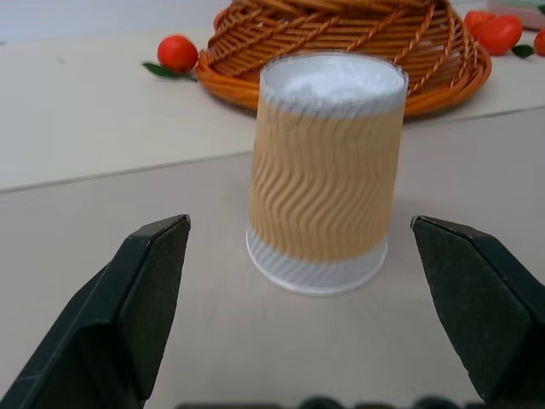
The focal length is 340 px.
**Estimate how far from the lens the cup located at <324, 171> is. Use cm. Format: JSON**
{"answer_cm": 11.6}

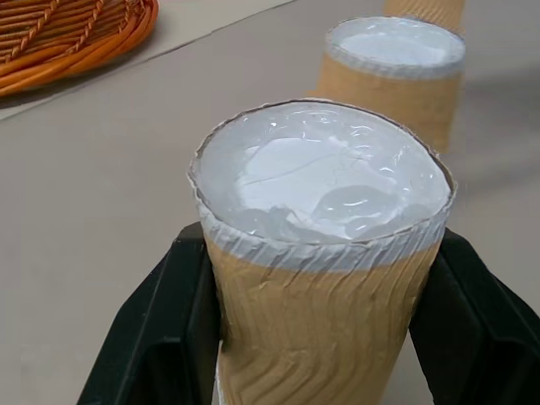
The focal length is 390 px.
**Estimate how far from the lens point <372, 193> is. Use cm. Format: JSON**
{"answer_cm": 7.5}

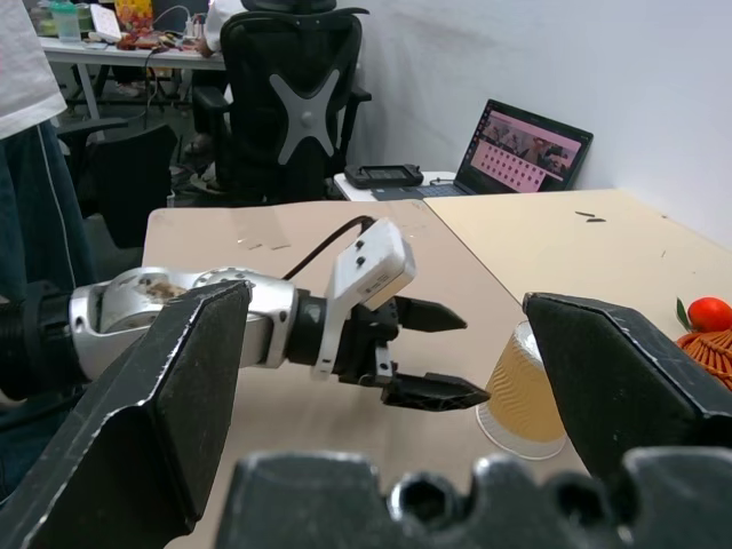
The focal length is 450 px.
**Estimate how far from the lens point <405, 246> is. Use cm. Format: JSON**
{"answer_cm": 26.8}

